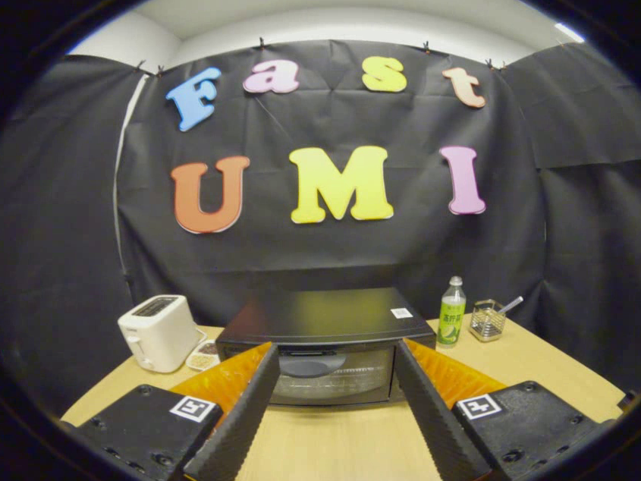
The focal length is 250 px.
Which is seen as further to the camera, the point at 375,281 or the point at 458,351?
the point at 375,281

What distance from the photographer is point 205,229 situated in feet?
2.706

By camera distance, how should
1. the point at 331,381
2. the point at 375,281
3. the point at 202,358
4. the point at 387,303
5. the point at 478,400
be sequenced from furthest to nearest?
the point at 375,281 > the point at 202,358 > the point at 387,303 > the point at 331,381 > the point at 478,400

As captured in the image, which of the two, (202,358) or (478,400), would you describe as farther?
(202,358)

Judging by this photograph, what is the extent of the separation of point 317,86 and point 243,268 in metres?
0.873

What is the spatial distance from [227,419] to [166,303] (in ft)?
2.004

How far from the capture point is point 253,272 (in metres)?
0.820

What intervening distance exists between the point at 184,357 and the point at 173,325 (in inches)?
4.23

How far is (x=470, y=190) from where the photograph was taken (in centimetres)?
78.3

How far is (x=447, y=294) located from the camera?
0.505m

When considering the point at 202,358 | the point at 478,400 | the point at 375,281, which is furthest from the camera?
the point at 375,281

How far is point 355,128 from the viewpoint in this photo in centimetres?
84.7

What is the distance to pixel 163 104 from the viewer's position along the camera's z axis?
0.824 meters

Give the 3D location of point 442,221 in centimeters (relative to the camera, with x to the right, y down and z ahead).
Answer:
(42.2, -8.0, 79.0)

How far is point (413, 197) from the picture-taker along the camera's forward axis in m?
0.809

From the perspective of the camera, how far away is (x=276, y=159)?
0.842 m

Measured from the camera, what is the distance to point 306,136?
849 millimetres

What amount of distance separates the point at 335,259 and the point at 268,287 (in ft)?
0.824

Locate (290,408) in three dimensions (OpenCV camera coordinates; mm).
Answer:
(-61, 341, 344)

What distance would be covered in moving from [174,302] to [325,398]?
46.2 centimetres

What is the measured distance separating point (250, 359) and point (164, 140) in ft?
3.654

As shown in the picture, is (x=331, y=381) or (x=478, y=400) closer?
(x=478, y=400)

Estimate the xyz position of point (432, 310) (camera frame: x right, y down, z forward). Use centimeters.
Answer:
(40.5, 28.8, 80.0)
